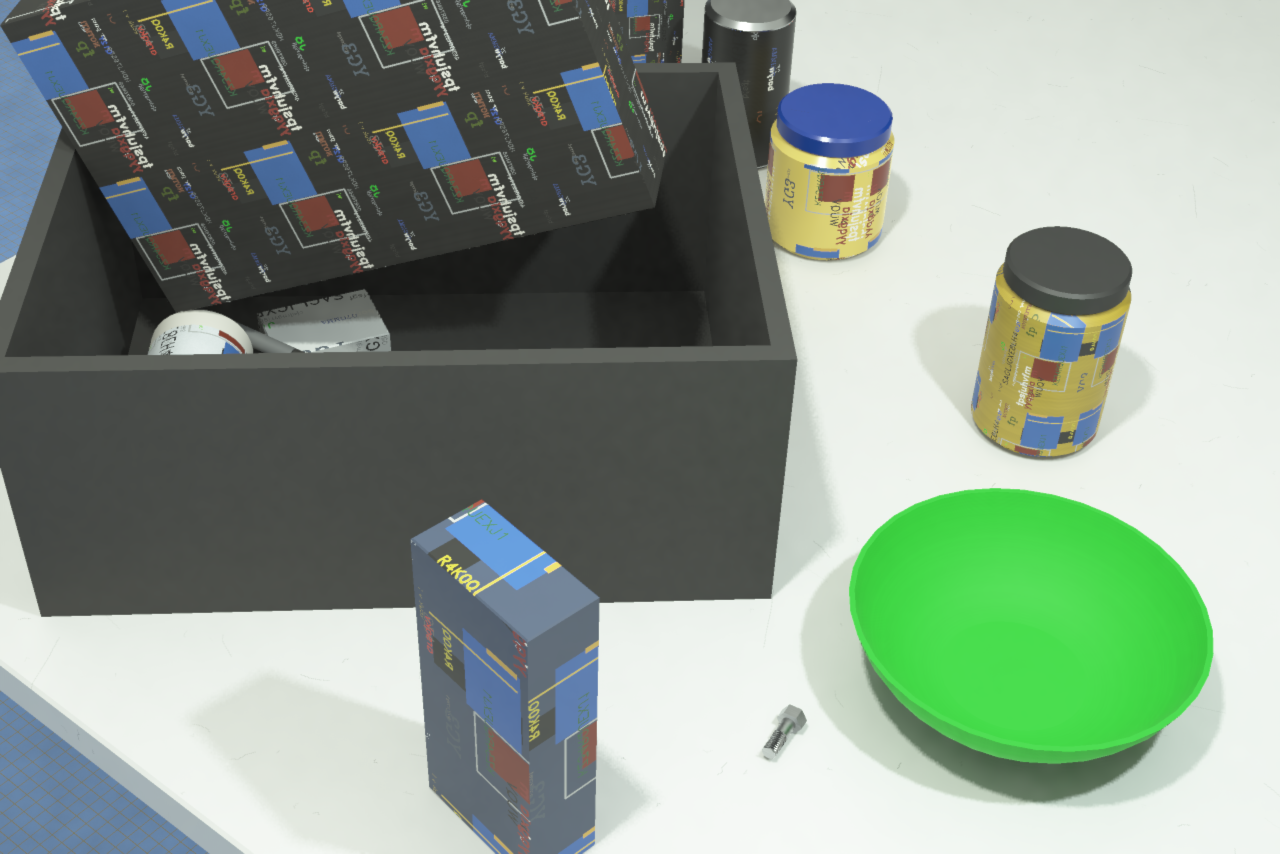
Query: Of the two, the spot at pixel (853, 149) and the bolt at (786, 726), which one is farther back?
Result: spot at pixel (853, 149)
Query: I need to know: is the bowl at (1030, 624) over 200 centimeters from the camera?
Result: No.
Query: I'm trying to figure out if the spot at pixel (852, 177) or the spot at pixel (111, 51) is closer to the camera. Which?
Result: spot at pixel (111, 51)
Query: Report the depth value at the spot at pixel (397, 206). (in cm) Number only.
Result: 100.1
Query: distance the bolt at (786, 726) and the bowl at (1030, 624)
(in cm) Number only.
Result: 16.2
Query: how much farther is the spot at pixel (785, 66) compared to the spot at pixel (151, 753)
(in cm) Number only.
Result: 38.8
